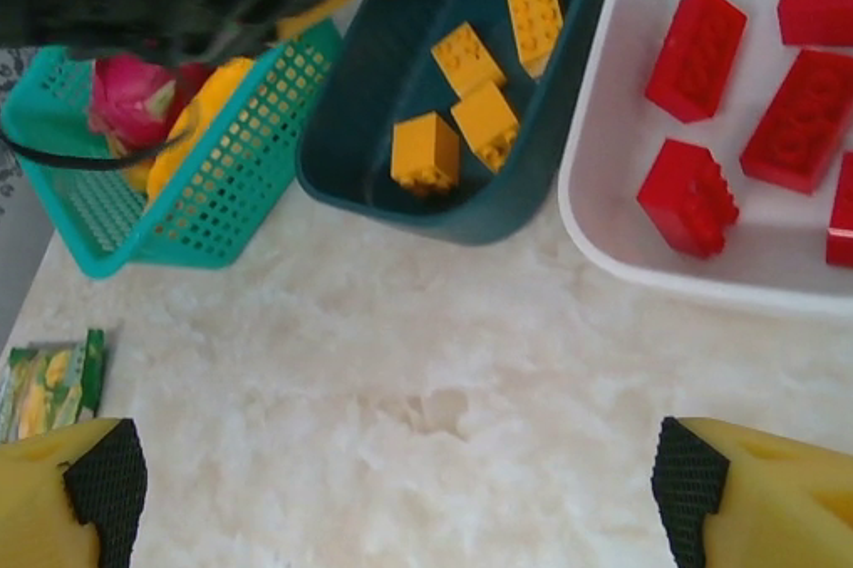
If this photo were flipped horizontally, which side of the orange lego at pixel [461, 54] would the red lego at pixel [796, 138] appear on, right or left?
left

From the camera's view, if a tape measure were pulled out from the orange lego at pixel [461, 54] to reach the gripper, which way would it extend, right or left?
left

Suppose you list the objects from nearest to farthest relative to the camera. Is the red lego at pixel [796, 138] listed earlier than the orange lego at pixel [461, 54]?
yes

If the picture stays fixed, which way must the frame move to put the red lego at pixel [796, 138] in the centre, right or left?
right

